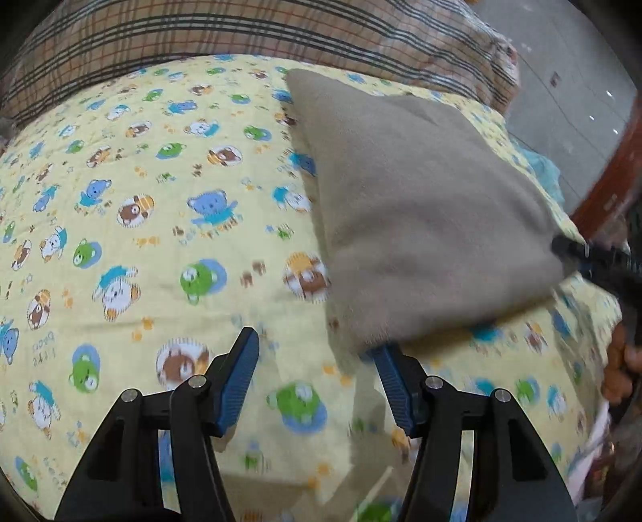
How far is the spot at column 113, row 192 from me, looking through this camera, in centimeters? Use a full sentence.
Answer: The camera is separated from the spot at column 113, row 192 by 14.0 centimeters.
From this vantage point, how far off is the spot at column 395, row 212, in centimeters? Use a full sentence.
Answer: The spot at column 395, row 212 has a depth from the camera of 12.3 centimeters.
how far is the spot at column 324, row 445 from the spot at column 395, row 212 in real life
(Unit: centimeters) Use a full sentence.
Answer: The Euclidean distance from the spot at column 395, row 212 to the spot at column 324, row 445 measures 12.3 centimeters.
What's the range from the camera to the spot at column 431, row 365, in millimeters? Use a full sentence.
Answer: The z-distance from the camera to the spot at column 431, row 365 is 129 millimeters.
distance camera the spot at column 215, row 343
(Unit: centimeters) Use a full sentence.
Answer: From where the picture was taken, the spot at column 215, row 343 is about 11.2 centimeters away.
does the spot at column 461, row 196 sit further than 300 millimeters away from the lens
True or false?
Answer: false
